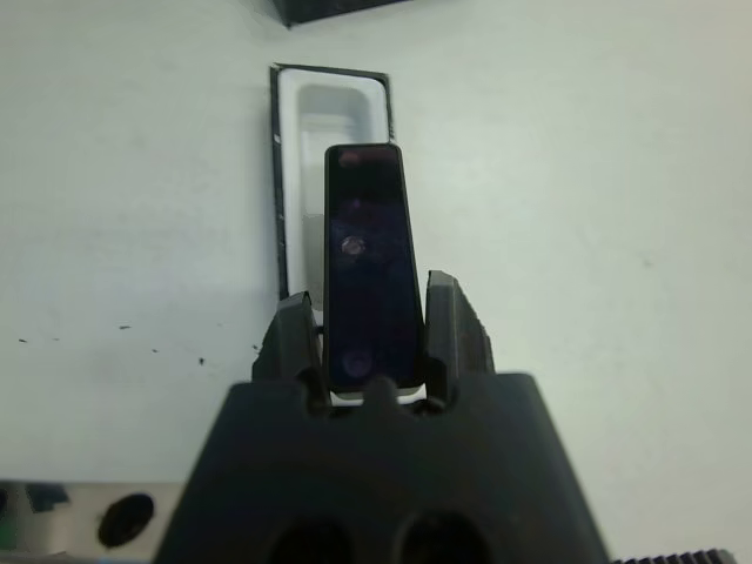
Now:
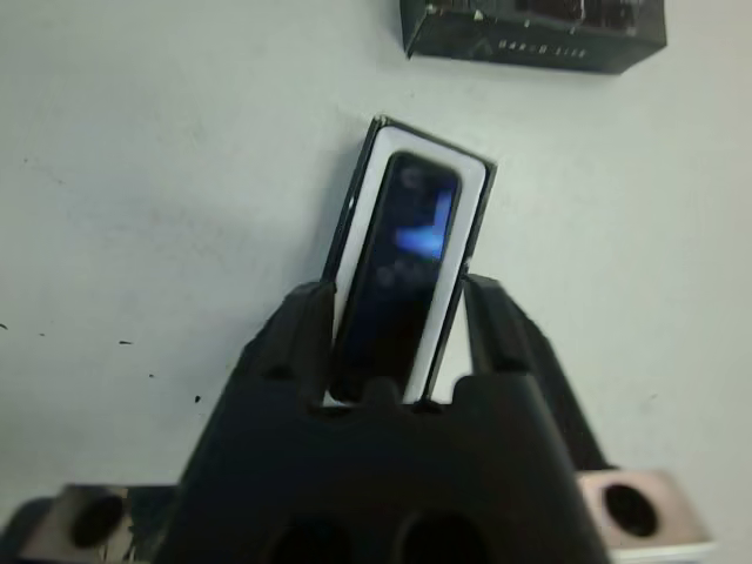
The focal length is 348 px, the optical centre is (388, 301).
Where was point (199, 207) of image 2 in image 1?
[154, 197]
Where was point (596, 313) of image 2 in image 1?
[544, 184]
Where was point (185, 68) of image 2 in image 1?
[112, 95]
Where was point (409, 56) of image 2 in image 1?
[289, 27]
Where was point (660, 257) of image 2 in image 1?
[585, 119]
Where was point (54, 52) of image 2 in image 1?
[10, 117]
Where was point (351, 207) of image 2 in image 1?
[273, 144]
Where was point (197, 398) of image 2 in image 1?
[202, 360]
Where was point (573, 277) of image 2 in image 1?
[508, 160]
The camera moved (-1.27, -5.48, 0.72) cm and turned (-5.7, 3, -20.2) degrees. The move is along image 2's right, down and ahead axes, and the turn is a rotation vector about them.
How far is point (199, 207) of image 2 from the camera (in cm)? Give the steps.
Match in image 1: (154, 197)
Lens distortion: small
With the camera's turn undone = (154, 197) rotated by (5.7, -3, 20.2) degrees = (176, 69)
Parallax in y = 69 - 207 = -138 px
Pixels from centre = 69 - 301 = -232 px
Depth = (focal length * move down - pixels from centre * move ahead) / parallax = (348 * (-5.48) - (-232) * 0.72) / (-138) = (-1907.04 - (-167.04)) / (-138) = -1740 / (-138) = 12.6 cm
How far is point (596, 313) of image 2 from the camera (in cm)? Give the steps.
Match in image 1: (544, 184)
Lens distortion: small
With the camera's turn undone = (544, 184) rotated by (5.7, -3, 20.2) degrees = (564, 208)
Parallax in y = 208 - 313 = -105 px
Pixels from centre = 208 - 301 = -93 px
Depth = (focal length * move down - pixels from centre * move ahead) / parallax = (348 * (-5.48) - (-93) * 0.72) / (-105) = (-1907.04 - (-66.96)) / (-105) = -1840.08 / (-105) = 17.5 cm
